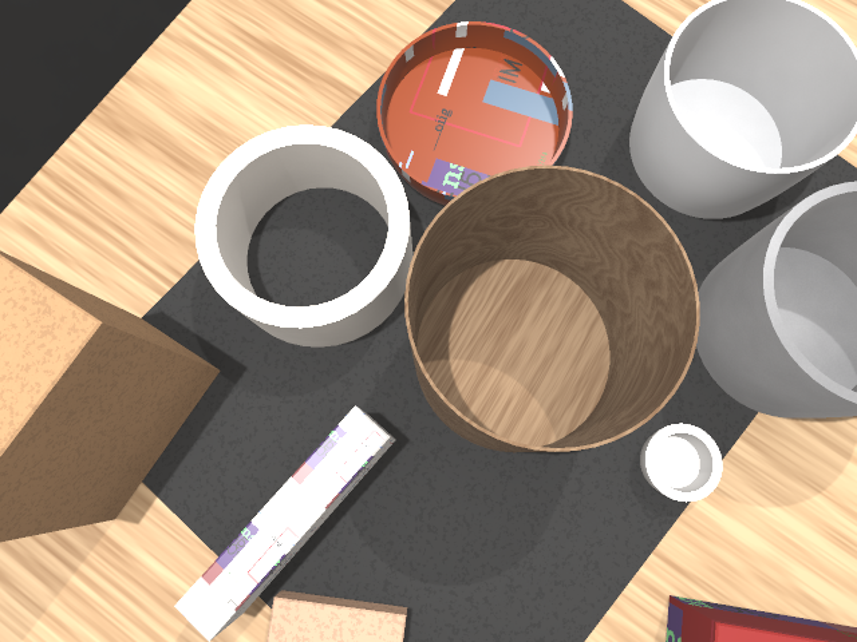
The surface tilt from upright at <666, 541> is 88°.
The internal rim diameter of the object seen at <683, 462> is 1 inch.
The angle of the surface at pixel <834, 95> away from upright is 1°.
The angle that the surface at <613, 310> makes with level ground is 90°.
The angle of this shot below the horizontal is 78°.
